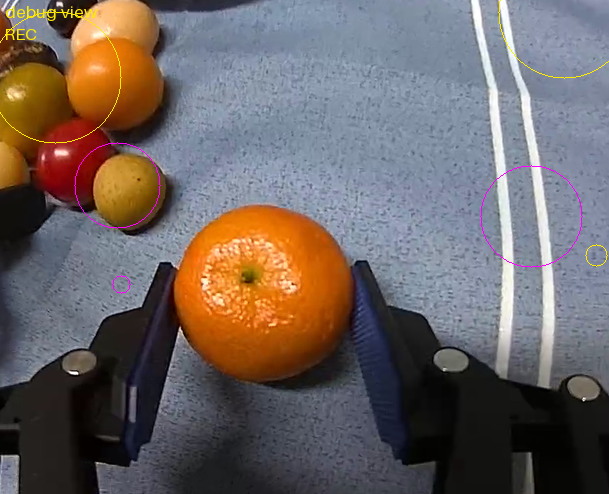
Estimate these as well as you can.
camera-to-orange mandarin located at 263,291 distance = 4.1 inches
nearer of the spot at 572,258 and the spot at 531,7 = the spot at 572,258
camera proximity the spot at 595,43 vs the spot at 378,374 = the spot at 378,374
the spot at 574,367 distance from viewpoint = 4.7 inches
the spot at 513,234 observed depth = 5.5 inches
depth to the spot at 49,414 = 2.6 inches
